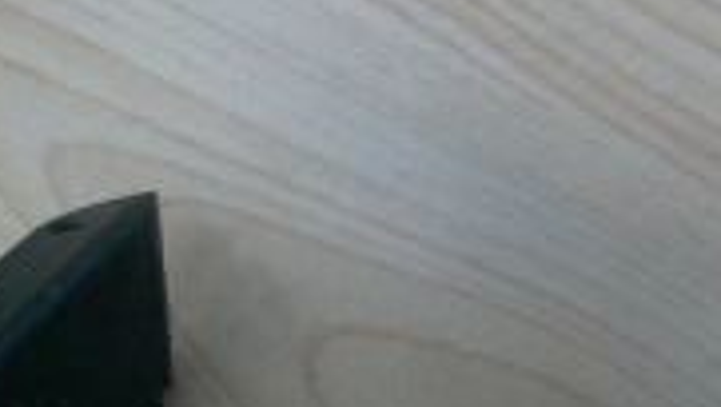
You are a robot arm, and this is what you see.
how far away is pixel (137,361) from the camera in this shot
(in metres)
Estimated at 0.085 m.
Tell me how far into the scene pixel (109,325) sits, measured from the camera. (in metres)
Approximately 0.080 m.
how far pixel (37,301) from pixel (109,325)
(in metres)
~0.011 m
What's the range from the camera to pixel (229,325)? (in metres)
Depth: 0.108 m.
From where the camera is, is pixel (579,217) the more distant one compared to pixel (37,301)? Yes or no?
Yes
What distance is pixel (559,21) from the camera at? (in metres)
The camera is 0.124 m from pixel (559,21).
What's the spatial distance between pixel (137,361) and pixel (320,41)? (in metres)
Close to 0.059 m.
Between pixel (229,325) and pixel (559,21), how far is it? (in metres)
I'd say 0.063 m.
